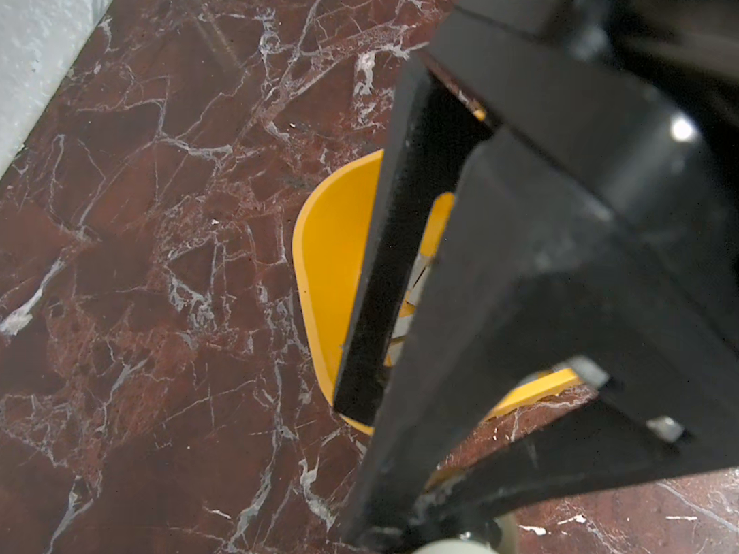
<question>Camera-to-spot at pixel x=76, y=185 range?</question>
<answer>19 in</answer>
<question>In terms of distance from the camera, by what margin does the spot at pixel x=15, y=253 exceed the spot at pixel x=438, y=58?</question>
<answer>15 in</answer>
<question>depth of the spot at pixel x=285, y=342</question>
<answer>13 in</answer>
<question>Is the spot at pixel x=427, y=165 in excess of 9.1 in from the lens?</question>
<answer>no</answer>
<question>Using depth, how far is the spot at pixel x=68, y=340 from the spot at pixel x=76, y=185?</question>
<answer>6 in</answer>
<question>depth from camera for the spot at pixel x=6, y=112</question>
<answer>22 in</answer>
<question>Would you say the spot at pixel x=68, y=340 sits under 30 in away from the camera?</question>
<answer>yes</answer>
